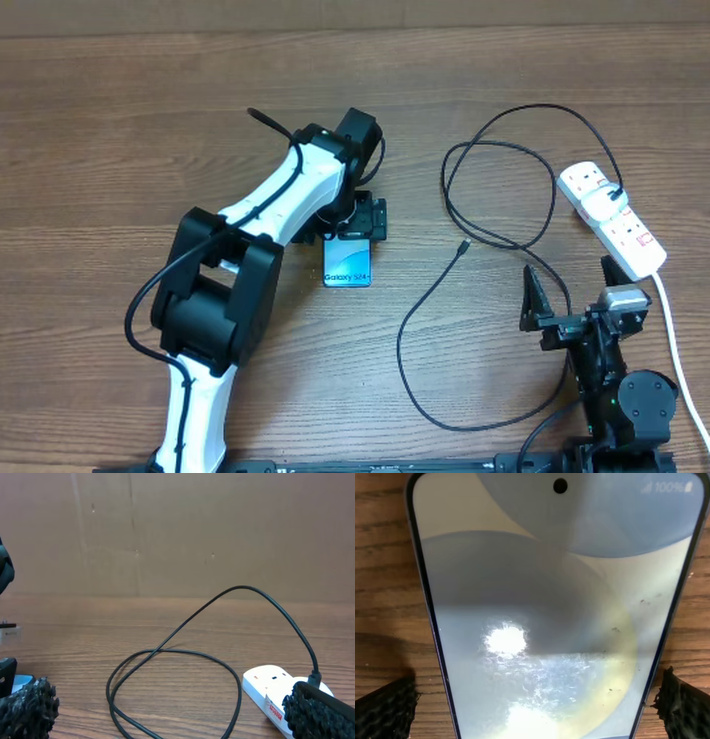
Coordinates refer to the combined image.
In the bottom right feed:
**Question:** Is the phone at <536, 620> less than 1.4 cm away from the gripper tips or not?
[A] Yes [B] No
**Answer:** B

